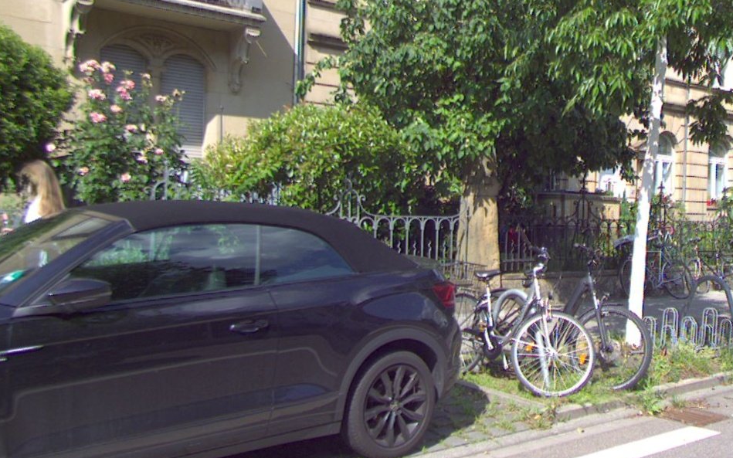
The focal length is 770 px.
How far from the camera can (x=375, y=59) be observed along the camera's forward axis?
10578 mm

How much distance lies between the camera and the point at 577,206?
17560 mm

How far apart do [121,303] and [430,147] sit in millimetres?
6778

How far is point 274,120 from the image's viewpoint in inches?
406

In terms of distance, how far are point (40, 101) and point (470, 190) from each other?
18.3 feet

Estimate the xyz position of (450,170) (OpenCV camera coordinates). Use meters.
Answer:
(1.26, -0.84, 11.19)

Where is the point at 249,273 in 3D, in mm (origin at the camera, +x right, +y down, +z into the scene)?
(-836, 306, 5734)

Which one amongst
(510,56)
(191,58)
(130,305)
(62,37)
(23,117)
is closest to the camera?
(130,305)

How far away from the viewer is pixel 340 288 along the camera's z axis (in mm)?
4478

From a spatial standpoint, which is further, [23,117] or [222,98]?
[222,98]

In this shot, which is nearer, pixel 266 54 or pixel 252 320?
pixel 252 320

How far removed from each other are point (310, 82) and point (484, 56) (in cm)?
333

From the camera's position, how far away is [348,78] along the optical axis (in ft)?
34.1

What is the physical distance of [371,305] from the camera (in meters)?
4.68

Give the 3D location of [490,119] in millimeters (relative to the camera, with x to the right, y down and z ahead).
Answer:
(1753, -1491, 10643)

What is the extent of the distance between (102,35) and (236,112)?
263 centimetres

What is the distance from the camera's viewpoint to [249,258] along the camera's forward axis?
5.72 metres

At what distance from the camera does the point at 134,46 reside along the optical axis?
14.2m

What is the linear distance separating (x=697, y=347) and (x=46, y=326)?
6538 mm

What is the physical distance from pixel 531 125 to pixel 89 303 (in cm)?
763

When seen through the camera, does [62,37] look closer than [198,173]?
No

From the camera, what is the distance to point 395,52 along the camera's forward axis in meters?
10.3

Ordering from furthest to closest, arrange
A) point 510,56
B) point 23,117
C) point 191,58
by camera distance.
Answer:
point 191,58 > point 23,117 > point 510,56
